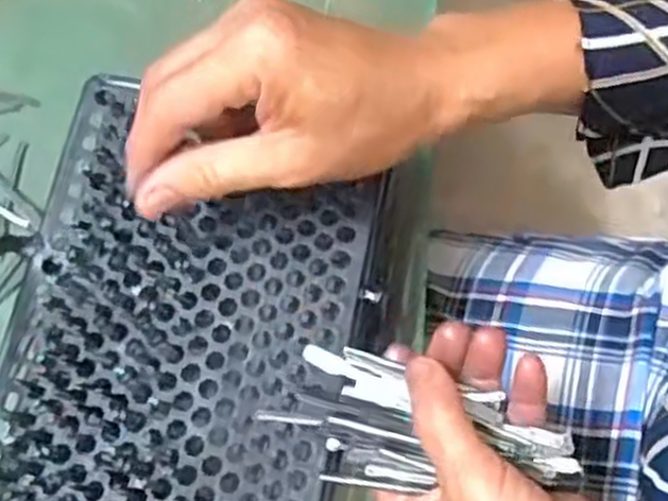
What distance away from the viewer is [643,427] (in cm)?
41.7

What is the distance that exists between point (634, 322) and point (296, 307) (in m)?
0.197

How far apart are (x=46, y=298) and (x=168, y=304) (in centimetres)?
5.1

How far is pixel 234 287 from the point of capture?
1.209 ft

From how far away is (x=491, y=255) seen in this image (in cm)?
51.3

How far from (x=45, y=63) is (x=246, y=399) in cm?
25.1

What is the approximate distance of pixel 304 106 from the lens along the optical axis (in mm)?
296

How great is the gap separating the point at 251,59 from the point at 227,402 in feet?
0.472

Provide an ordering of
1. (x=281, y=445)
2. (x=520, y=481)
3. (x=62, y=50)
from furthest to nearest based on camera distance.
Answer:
(x=62, y=50) > (x=281, y=445) > (x=520, y=481)

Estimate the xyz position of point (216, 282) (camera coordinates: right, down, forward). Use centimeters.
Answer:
(-5.0, 1.4, 37.0)

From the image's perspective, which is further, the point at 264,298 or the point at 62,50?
the point at 62,50

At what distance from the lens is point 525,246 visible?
51.1 cm

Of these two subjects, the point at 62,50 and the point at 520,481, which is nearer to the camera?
the point at 520,481

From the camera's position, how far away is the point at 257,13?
29.0 centimetres

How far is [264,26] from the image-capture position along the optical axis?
28.7 centimetres

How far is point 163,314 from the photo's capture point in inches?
14.38

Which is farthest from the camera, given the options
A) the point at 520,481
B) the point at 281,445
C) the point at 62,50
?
the point at 62,50

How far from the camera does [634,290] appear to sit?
46.3 cm

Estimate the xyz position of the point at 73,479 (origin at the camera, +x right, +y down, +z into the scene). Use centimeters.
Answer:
(-10.2, 9.1, 34.6)

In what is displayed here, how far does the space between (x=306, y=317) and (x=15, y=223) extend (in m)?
0.186

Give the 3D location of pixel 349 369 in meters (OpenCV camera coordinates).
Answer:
(0.007, 0.049, 0.344)

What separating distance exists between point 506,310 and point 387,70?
22.0cm

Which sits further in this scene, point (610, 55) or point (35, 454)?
point (35, 454)
